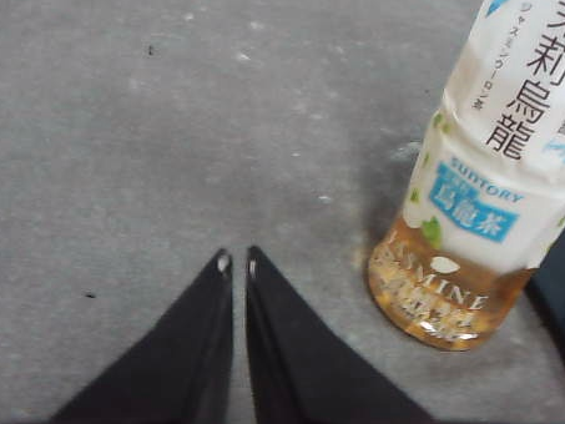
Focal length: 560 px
How far left/right must the TCP travel to sit in line with the jasmine bottle at (498,141)? [cm] A rough figure will do.
right 9
remaining gripper advance to the jasmine bottle at (498,141)? [cm] A rough figure will do.
8
